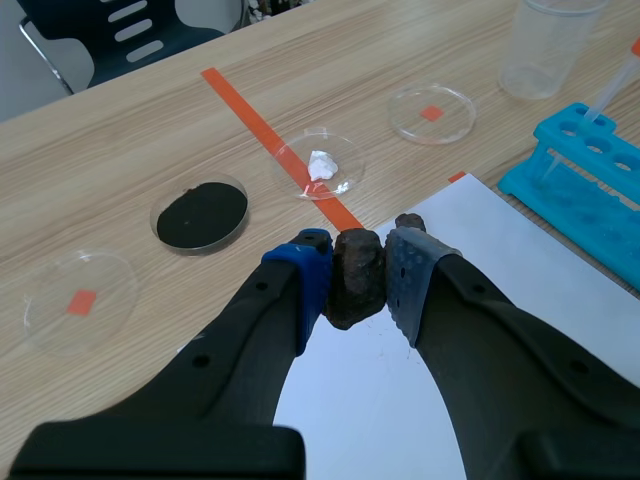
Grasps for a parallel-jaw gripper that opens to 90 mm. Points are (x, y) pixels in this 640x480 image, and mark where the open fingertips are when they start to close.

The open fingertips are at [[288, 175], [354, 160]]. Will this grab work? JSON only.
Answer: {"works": true}

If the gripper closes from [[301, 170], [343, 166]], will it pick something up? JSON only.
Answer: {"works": true}

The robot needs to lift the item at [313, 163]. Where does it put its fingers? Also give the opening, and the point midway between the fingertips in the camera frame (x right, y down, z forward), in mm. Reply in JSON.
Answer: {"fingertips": [[297, 170], [347, 166]], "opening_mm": 48, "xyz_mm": [-1, -75, 371]}

